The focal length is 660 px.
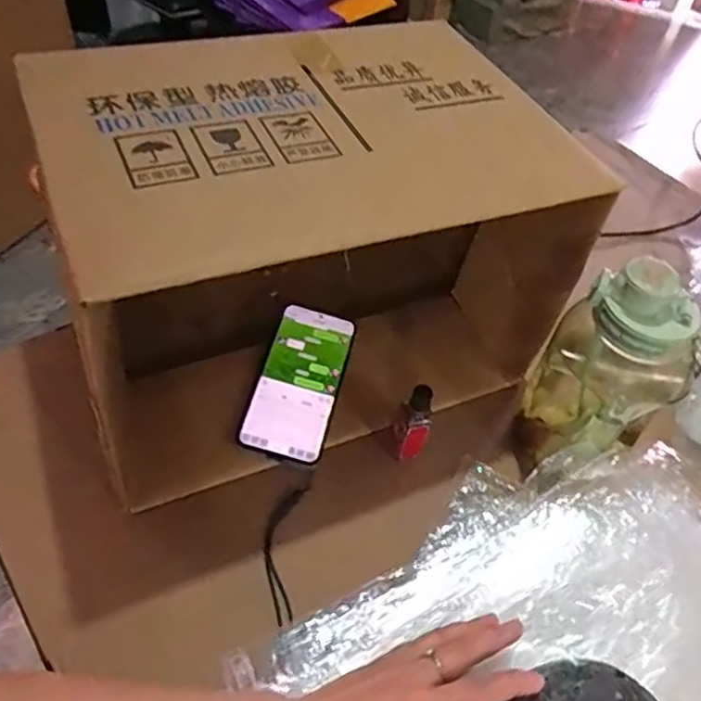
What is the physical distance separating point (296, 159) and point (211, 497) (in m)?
0.286

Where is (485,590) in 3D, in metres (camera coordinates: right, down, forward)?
(0.102, 0.180, 0.492)

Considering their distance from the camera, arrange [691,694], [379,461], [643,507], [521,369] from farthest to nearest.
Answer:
1. [521,369]
2. [379,461]
3. [643,507]
4. [691,694]

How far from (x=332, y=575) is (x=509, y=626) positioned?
0.162m

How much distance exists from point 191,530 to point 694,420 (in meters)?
0.494

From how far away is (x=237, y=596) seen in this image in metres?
0.561

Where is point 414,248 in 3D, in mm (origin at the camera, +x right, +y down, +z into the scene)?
(61, -98, 629)

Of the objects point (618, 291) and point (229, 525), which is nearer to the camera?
point (618, 291)

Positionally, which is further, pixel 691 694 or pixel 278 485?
pixel 278 485

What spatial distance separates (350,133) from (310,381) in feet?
0.759

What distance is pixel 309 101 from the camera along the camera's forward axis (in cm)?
50.8

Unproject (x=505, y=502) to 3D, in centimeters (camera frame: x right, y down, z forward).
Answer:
(13.3, 13.0, 55.8)

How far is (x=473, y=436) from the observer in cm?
61.7

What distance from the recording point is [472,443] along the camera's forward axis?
2.010 ft

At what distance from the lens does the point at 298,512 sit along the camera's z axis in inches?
21.77

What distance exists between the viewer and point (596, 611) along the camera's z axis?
48.4cm

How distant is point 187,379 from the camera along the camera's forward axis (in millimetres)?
617

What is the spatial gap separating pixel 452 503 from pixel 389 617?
11.8 cm

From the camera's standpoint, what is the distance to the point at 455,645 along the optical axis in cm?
44.0

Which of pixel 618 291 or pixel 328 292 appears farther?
pixel 328 292

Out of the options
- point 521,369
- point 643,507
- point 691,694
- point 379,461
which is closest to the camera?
point 691,694

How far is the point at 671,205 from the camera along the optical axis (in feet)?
3.042

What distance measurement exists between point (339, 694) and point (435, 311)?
0.387 meters
